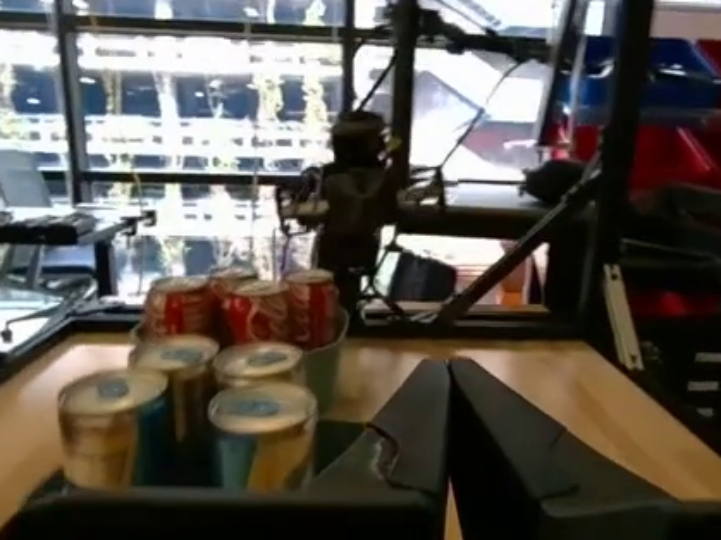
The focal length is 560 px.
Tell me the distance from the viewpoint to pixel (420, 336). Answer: roughly 82cm
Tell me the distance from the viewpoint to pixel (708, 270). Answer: roughly 105cm
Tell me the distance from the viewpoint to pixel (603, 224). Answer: roughly 79cm
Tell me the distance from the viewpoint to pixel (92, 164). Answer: roughly 364cm
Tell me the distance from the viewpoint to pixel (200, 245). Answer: roughly 363cm
